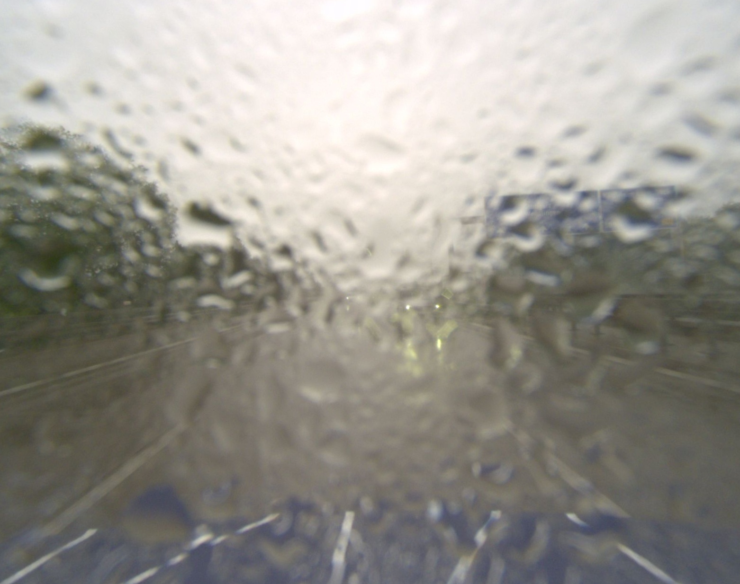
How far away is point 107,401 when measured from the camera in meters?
6.96

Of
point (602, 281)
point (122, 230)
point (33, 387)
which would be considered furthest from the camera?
point (602, 281)

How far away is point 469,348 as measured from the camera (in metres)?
12.1

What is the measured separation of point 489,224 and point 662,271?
36626 mm

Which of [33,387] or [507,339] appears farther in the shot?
[507,339]

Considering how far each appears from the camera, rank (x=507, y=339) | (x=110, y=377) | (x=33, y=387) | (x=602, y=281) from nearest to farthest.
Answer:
1. (x=33, y=387)
2. (x=110, y=377)
3. (x=507, y=339)
4. (x=602, y=281)

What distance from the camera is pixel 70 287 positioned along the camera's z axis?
31650 mm

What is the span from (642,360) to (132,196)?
118 ft

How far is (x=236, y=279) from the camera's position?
257 ft

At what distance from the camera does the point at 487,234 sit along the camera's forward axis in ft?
125

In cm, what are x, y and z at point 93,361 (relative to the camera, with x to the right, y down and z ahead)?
(-761, 192, 1148)

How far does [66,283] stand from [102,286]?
7.55 metres

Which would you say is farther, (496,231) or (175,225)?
(175,225)

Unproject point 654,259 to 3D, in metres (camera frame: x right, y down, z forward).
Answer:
(38.39, -4.35, 60.38)

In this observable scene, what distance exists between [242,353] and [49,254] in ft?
84.0

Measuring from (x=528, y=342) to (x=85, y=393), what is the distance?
1146 centimetres

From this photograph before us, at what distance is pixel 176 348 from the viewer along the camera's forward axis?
1384 cm

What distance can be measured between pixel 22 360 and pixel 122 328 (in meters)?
6.24

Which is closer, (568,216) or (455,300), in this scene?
(455,300)

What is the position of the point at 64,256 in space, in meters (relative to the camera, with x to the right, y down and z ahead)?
(-21.55, -2.50, 29.45)

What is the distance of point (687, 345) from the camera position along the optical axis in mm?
10420

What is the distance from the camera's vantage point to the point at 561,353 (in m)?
10.5

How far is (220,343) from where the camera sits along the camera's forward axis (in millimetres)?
14830
